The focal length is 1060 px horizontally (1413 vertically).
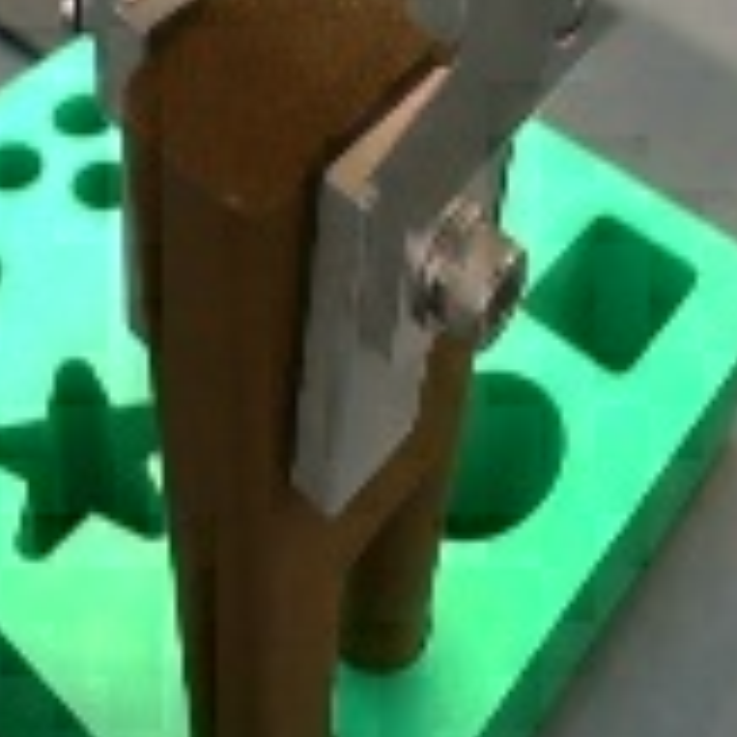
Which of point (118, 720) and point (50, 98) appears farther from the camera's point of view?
point (50, 98)

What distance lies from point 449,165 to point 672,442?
0.203 meters

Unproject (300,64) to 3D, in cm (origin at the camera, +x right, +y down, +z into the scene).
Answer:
(-0.8, -2.6, 12.9)

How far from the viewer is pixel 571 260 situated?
35.7 cm

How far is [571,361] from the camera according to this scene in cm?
31.4

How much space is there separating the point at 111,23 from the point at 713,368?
23.1 cm

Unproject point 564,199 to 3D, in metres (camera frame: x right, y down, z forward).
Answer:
(0.061, -0.039, 0.361)

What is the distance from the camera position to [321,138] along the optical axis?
0.122 metres

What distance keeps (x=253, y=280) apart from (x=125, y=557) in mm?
142

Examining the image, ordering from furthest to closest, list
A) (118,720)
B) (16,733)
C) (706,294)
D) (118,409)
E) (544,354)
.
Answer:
1. (706,294)
2. (544,354)
3. (118,409)
4. (16,733)
5. (118,720)

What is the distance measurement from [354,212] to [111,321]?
195 millimetres

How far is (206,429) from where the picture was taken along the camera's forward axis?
0.465ft

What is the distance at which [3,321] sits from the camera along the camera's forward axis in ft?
0.962

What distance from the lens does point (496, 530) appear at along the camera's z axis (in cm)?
33.8

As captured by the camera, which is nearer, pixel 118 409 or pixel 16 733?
pixel 16 733

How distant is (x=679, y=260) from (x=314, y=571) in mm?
213

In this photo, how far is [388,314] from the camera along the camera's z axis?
0.397ft

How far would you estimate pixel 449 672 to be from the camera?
0.244 m

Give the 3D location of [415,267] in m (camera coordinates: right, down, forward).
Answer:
(0.005, -0.008, 0.117)

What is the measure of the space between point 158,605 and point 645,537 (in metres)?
0.145

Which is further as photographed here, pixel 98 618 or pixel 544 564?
pixel 544 564

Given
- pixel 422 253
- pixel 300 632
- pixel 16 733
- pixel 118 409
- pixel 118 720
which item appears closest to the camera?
pixel 422 253

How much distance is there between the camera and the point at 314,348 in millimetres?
132
